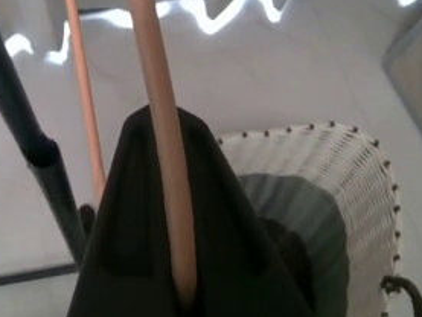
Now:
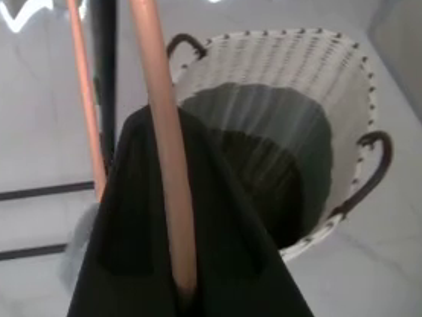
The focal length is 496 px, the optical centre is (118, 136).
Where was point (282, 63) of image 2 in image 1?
[288, 155]
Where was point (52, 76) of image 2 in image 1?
hidden
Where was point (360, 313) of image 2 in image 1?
out of view
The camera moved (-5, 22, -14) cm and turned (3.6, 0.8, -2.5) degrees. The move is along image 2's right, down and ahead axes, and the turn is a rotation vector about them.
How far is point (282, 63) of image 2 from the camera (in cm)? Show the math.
In image 1: (288, 155)
Lens distortion: small
Without the rotation = (288, 155) rotated by (-3.6, -0.8, 2.5) degrees = (279, 193)
Shift in y = 193 − 63 = 130 px
Pixels from centre = 193 − 136 = 57 px
Depth = (focal length × move down − pixels from centre × move ahead) / shift = (496 × 22 − 57 × (-14)) / 130 = (10912 − (-798)) / 130 = 11710 / 130 = 90.1 cm
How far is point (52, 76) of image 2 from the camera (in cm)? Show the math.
In image 1: hidden, so can't triangulate
Estimated depth ≈ 131.5 cm
